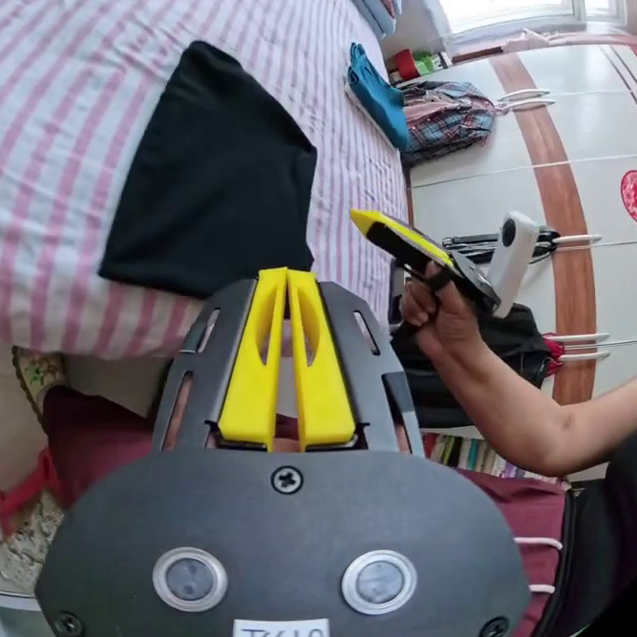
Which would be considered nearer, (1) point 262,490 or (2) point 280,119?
(1) point 262,490

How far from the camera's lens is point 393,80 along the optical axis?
160.3 centimetres

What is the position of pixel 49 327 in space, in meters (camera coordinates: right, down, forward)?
(-0.260, 0.022, 0.179)

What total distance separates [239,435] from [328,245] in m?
0.514

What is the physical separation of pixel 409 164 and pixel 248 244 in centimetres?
169.7

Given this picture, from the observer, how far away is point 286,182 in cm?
38.4

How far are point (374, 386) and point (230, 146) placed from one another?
14.30 inches

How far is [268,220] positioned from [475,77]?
7.173ft

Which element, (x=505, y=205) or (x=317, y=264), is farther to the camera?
(x=505, y=205)

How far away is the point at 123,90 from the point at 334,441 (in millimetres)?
393

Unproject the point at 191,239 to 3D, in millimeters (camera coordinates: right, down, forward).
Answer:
(-142, -87, 270)

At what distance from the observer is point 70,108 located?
0.140 meters

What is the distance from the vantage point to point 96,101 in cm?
16.2

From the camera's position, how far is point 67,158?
155 mm

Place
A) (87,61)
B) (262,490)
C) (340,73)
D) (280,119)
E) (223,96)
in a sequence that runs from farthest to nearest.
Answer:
(340,73) → (280,119) → (223,96) → (87,61) → (262,490)

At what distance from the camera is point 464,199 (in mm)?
1415

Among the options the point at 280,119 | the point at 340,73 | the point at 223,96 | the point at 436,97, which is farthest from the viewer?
the point at 436,97

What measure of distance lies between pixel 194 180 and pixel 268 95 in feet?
0.710

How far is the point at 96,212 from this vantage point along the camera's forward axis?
0.632 ft

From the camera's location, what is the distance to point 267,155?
35.8cm

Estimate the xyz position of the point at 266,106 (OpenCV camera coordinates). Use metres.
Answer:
(-0.072, -0.333, 0.333)

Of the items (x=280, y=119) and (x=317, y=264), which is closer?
(x=280, y=119)

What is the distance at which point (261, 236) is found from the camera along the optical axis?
0.347 metres
